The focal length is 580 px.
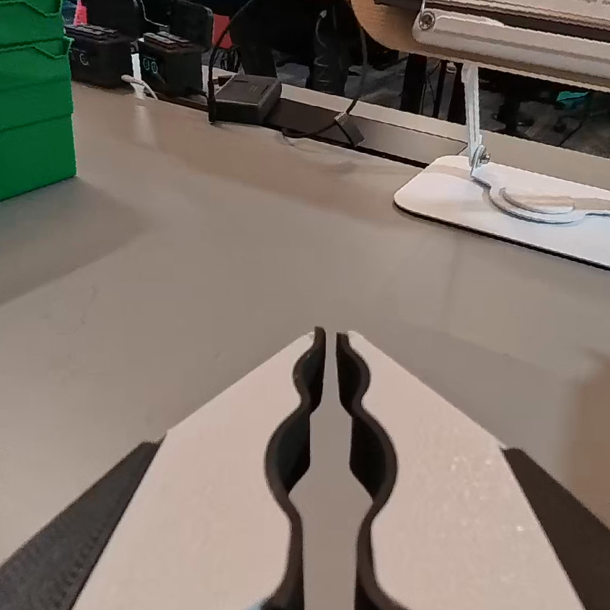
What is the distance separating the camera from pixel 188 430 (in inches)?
3.83

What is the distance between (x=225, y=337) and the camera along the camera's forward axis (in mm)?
338

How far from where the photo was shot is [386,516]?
0.08 m

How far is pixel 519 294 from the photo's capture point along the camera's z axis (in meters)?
0.40

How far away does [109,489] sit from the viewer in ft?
0.28

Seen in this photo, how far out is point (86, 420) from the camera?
27.5cm

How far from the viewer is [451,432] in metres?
0.09
